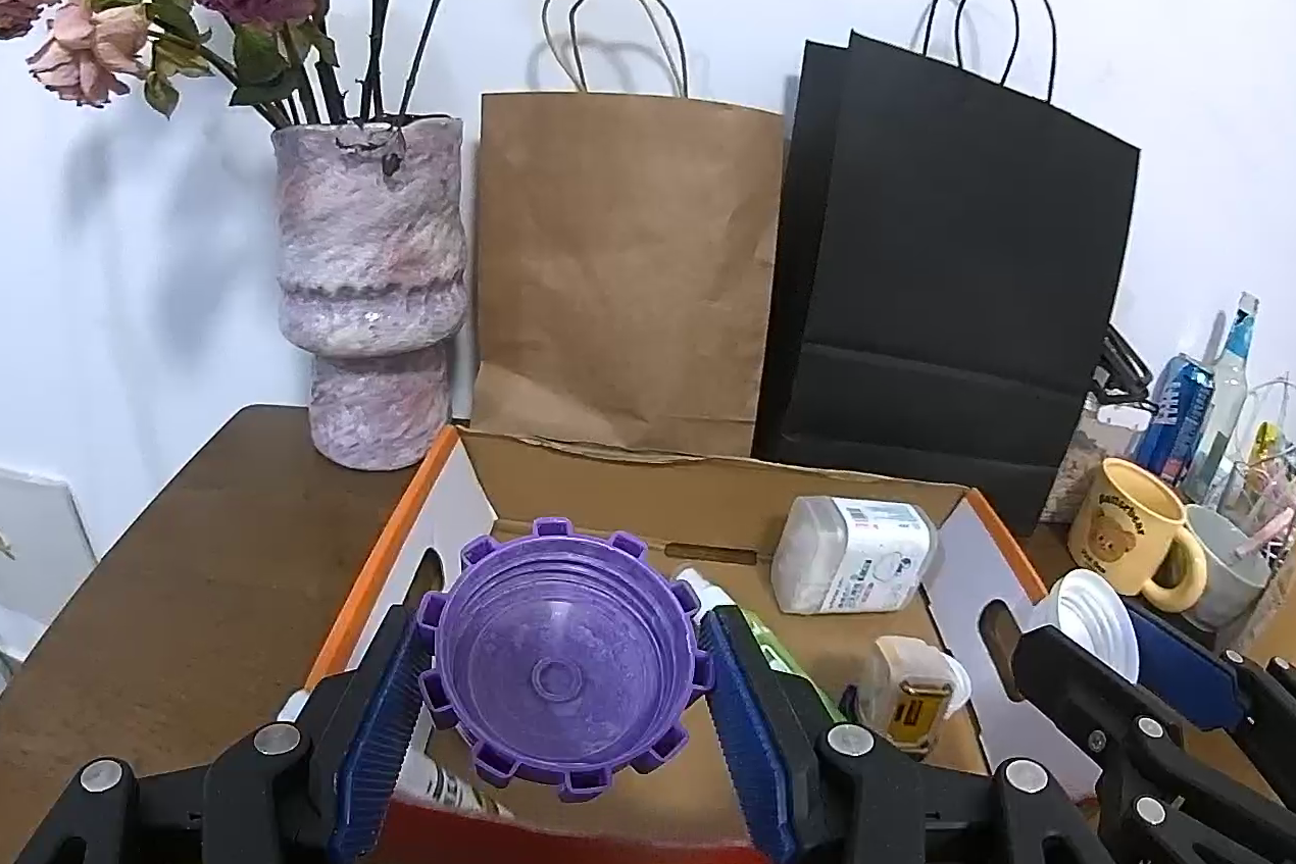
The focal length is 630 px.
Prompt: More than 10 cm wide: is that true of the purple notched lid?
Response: No

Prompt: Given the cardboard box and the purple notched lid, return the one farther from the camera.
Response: cardboard box

